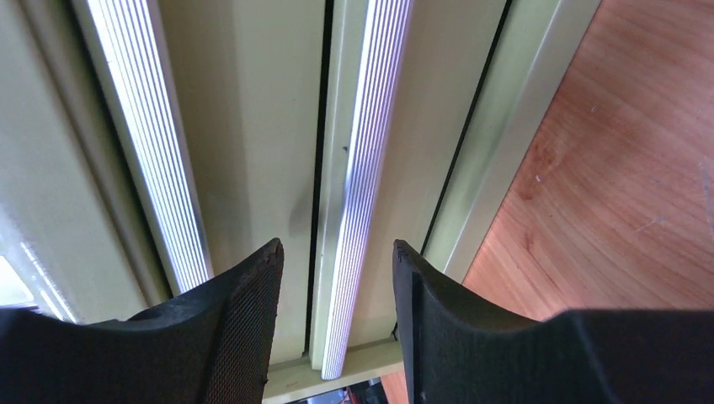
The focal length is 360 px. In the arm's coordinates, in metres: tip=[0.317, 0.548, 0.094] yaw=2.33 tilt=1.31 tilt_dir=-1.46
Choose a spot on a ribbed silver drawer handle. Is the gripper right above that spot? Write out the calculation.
Ribbed silver drawer handle: pixel (362, 168)
Spot straight below the gripper: (339, 247)
Error right in the picture ≈ 0.020 m
Error up in the picture ≈ 0.035 m
Picture right, in the arm's axes = (cos(yaw), sin(yaw)) = (cos(2.33), sin(2.33)) = (-0.688, 0.725)
Picture up, in the arm's axes = (-sin(yaw), cos(yaw)) = (-0.725, -0.688)
Move = error right × picture right + error up × picture up = 0.020 × (-0.688, 0.725) + 0.035 × (-0.725, -0.688) = (-0.039, -0.010) m
Goal = tip + move = (0.317, 0.548) + (-0.039, -0.010) = (0.278, 0.538) m
Length of the move = √((-0.039)² + (-0.010)²) = 0.040 m
Lined up (within 0.02 m)? 0.040 ≥ 0.02, so no
